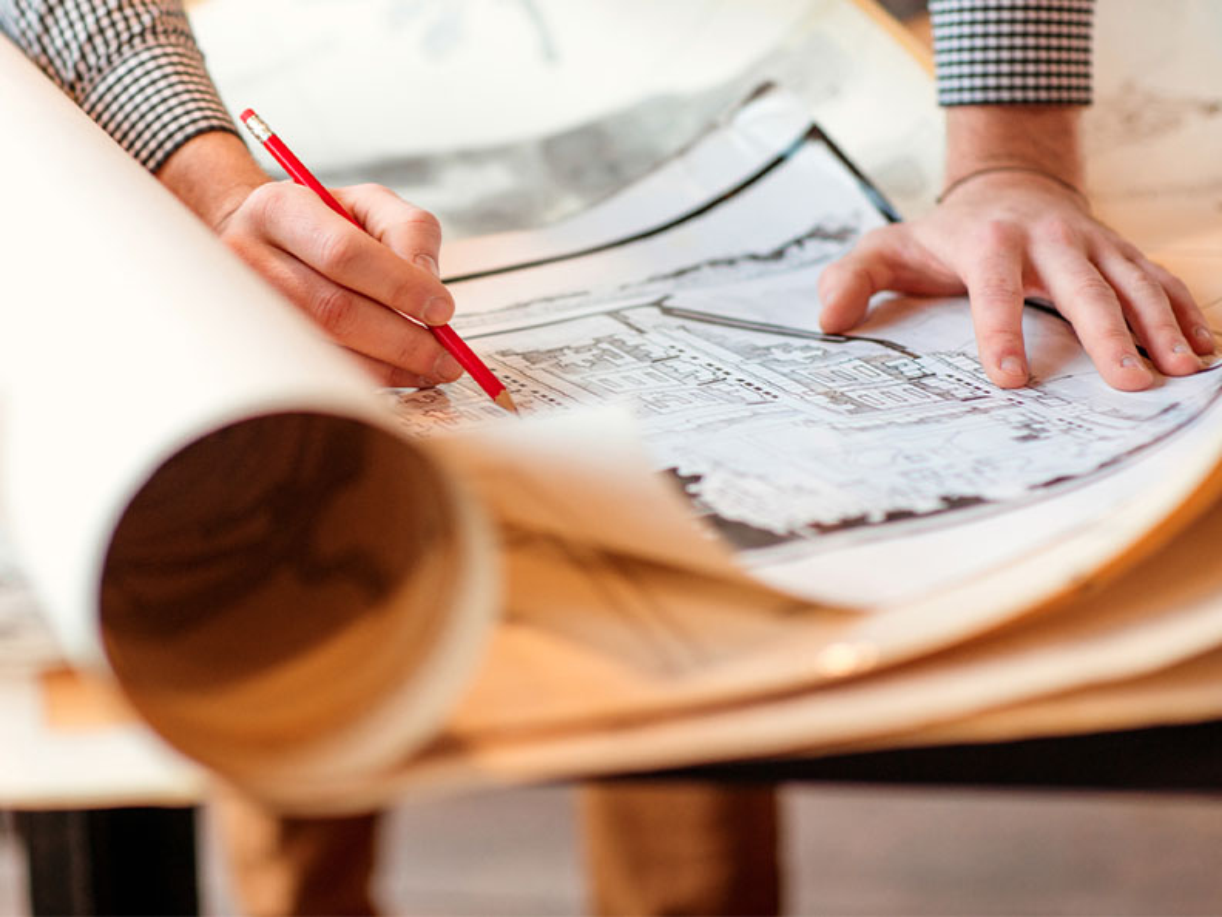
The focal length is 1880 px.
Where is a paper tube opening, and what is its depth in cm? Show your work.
Position in the image: (289, 596)
Edges: (153, 726), (428, 460)
Span in pixels = √((428 − 153)² + (726 − 460)²) = 383 px
Physical span ≈ 12.2 cm
Distance = focal length × physical span / span in pixels = 1880 × 12.2 / 383 = 59.9 cm
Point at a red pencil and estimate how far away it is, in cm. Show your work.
Position in the image: (338, 207)
Edges: (246, 111), (514, 411)
Span in pixels = √((514 − 246)² + (411 − 111)²) = 402 px
Physical span ≈ 17.7 cm
Distance = focal length × physical span / span in pixels = 1880 × 17.7 / 402 = 82.8 cm
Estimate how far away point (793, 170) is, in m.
1.11
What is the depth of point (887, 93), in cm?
118.6
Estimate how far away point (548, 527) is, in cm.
64.1
